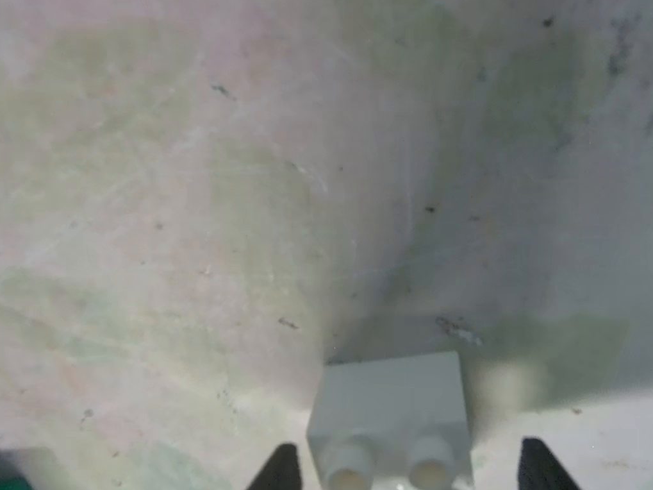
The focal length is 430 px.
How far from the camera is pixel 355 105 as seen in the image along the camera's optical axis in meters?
0.08

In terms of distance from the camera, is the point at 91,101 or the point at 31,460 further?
the point at 31,460

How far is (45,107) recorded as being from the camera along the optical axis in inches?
3.58

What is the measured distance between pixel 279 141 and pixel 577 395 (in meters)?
0.09

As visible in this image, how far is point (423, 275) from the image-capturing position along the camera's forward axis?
9.1 cm

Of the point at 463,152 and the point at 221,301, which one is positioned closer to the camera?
the point at 463,152

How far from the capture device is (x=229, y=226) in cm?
9.4

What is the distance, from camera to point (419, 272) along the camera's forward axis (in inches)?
3.58

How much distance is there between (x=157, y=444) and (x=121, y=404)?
14mm

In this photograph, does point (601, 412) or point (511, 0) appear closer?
point (511, 0)

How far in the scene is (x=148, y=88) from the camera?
0.280 ft

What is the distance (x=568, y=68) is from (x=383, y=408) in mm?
71

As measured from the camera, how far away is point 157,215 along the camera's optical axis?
9.7 centimetres

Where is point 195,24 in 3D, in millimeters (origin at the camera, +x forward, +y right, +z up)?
(78, -22, 37)

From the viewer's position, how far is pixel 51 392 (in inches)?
4.90

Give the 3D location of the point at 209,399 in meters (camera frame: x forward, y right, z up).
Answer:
(0.117, -0.027, -0.035)

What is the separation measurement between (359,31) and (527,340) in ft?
0.23
